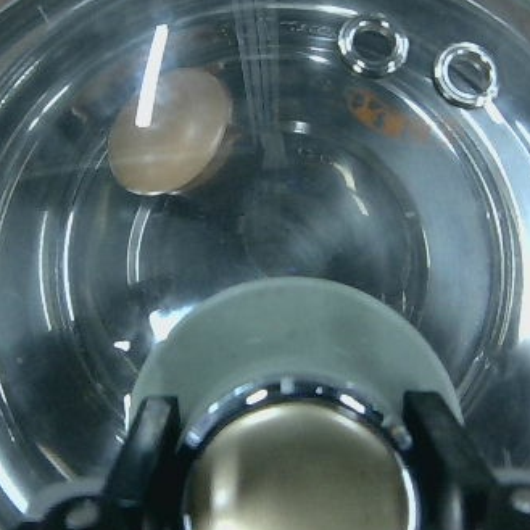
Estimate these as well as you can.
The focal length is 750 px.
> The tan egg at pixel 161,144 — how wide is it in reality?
My estimate is 57 millimeters.
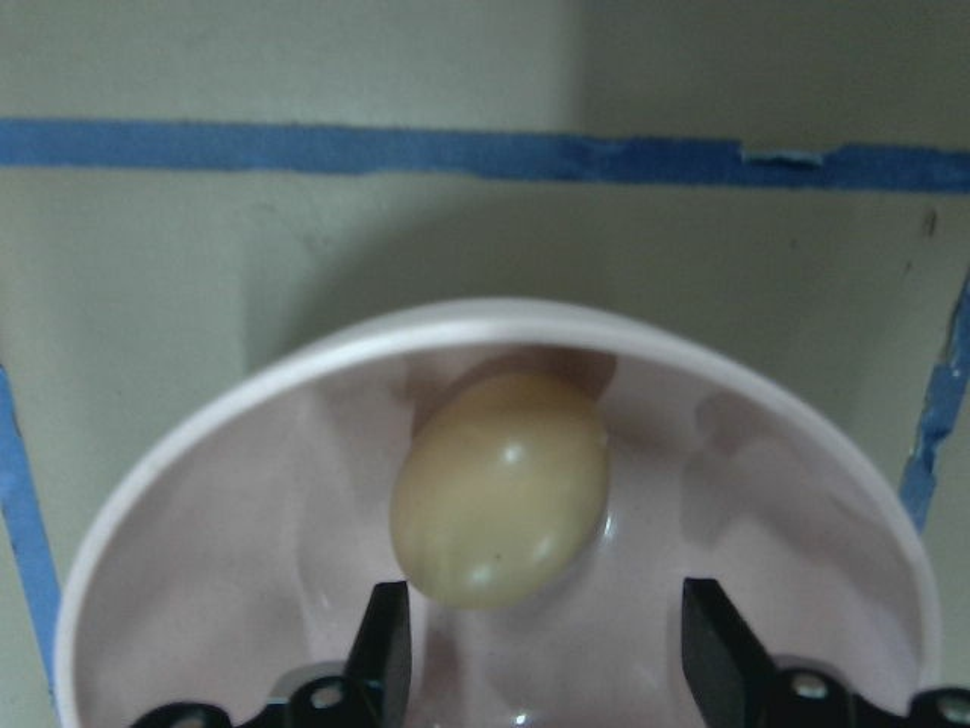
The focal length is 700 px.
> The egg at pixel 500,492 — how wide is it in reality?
My estimate is 47 millimeters.
